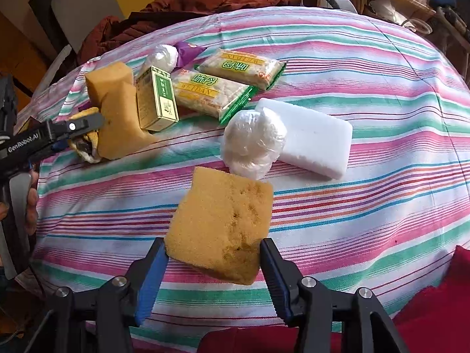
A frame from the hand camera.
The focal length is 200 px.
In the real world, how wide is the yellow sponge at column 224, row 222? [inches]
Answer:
2.2 inches
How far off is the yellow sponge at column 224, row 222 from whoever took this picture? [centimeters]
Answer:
11.7 centimeters
